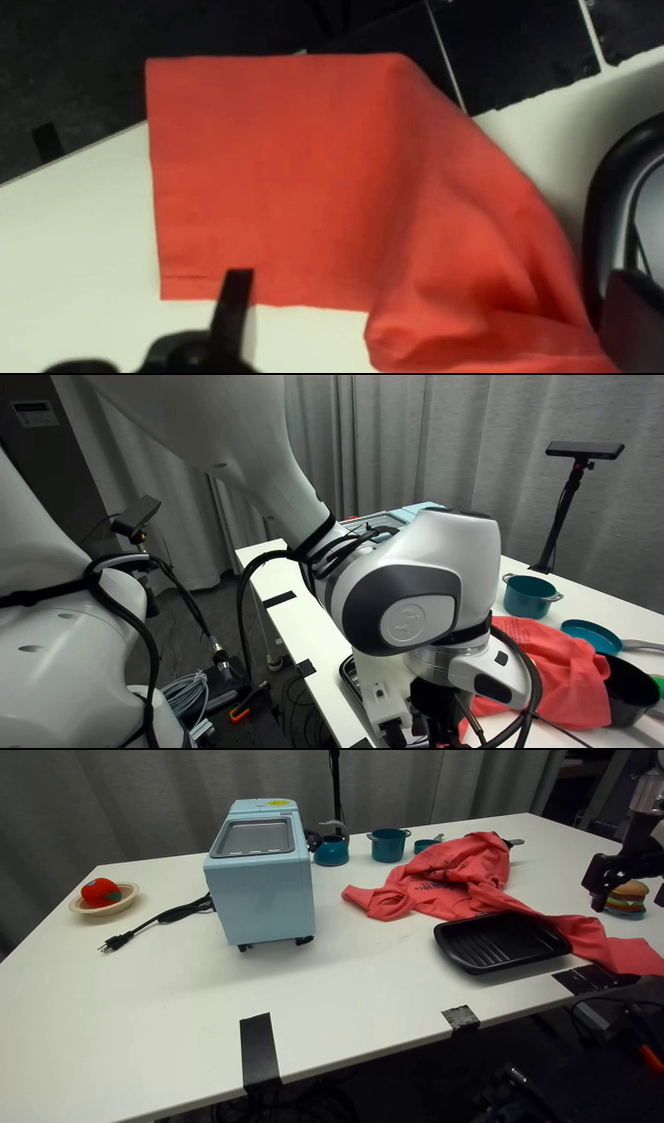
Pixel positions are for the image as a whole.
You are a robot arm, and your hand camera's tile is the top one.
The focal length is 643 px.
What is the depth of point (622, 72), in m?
0.234
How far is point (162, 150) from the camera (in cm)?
28.0
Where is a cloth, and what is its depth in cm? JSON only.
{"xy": [270, 179], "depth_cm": 27.3}
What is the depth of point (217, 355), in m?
0.116
